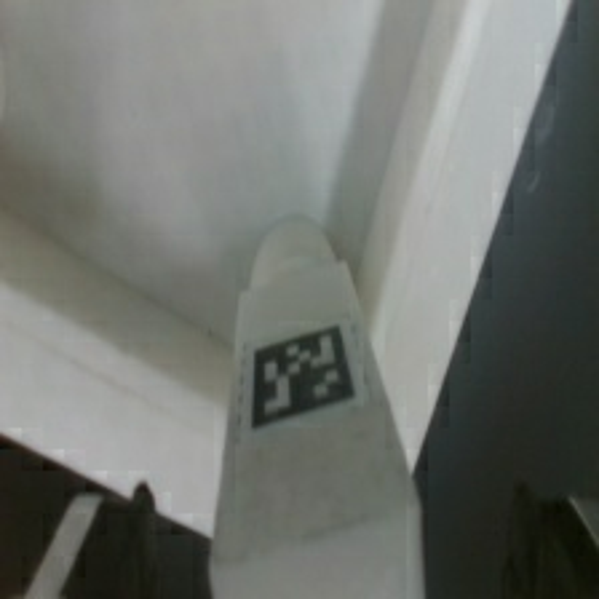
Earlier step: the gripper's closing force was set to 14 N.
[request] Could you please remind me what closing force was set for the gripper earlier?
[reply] The closing force was set to 14 N.
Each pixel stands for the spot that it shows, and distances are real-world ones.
[request] How far is it from the spot at pixel (300, 207) over to the spot at pixel (143, 204)? Tell me briefly.
[reply] About 5.2 cm, straight-line.
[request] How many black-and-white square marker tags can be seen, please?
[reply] One tag
[request] From the viewpoint of this shot, is the leg seen at (311, 402) under 3.7 cm away? Write 1 for yes and 0 for no.
[reply] 0
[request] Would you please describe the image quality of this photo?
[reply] The photo is somewhat blurry and low in resolution, with visible compression artifacts.
[request] Using depth, how far is the leg seen at (311, 402) from the spot at pixel (530, 33)? Tell me briefly.
[reply] About 8.5 cm apart.
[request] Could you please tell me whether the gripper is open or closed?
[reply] The gripper is open, with its fingers spread wide apart.
